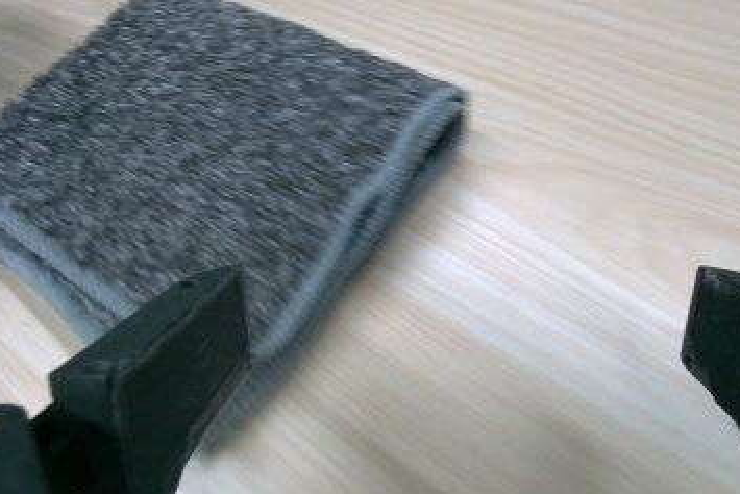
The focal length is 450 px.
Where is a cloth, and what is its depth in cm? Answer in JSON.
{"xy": [194, 157], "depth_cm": 14.8}
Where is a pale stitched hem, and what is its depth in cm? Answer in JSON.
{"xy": [372, 209], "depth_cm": 13.6}
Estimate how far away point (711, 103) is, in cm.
18.4
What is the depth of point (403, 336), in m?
0.136
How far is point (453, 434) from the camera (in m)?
0.121
